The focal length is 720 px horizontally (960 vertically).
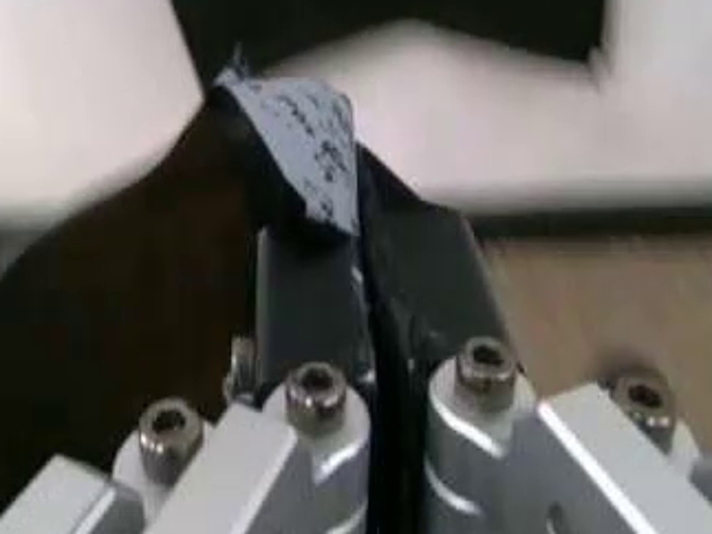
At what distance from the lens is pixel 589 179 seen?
650 mm

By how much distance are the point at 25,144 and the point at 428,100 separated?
42.0 centimetres

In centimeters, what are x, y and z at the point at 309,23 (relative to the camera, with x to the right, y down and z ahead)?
(-3.6, -13.9, 53.3)

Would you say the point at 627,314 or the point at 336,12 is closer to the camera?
the point at 336,12

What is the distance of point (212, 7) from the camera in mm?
517

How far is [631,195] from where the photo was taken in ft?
2.157

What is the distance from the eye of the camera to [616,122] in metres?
0.606

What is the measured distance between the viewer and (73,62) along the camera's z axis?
62.9 cm

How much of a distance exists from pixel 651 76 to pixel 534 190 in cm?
13.2

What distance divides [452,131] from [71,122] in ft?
1.217

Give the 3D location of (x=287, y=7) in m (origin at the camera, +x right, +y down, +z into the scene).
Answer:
(-0.051, -0.145, 0.521)

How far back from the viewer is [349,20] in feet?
1.747

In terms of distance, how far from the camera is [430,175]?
67.1 cm

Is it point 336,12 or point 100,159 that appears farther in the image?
point 100,159

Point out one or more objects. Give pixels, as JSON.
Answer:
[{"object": "bag", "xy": [292, 126]}]

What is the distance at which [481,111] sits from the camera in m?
0.613

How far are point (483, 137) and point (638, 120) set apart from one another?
12.1 centimetres
